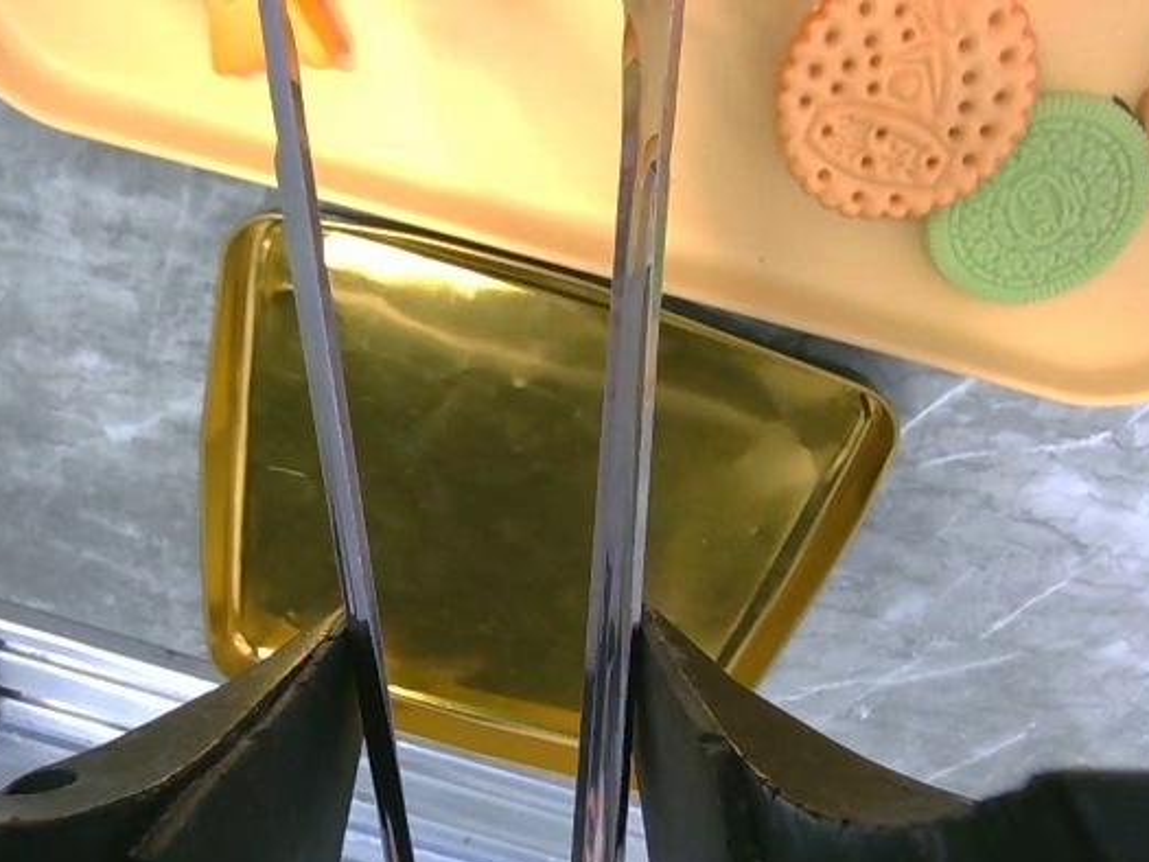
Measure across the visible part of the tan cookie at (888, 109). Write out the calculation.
Actual span ≈ 4.7 cm
Endpoints: (778, 109), (1029, 109)
Span in pixels = 1029 - 778 = 251 px
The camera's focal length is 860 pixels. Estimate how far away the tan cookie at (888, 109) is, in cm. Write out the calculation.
Depth = focal length * actual span / span in pixels = 860 * 4.7 / 251 = 16.1 cm
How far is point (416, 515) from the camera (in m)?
0.264
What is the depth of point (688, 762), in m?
0.090
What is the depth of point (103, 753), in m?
0.086
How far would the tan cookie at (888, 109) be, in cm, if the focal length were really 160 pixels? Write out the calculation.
Depth = focal length * actual span / span in pixels = 160 * 4.7 / 251 = 3.0 cm
